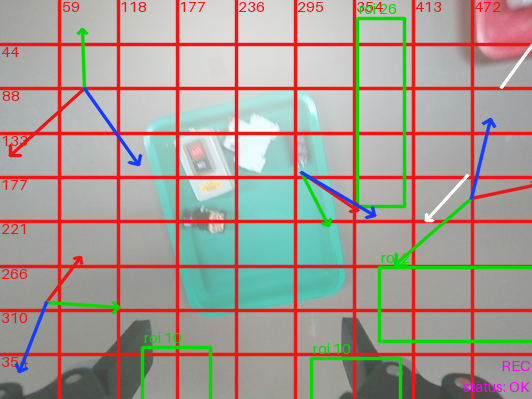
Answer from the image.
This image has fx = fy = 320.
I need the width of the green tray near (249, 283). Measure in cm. Best guess: 26.1 centimetres.
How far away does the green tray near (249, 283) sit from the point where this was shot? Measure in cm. Around 55.4 centimetres.
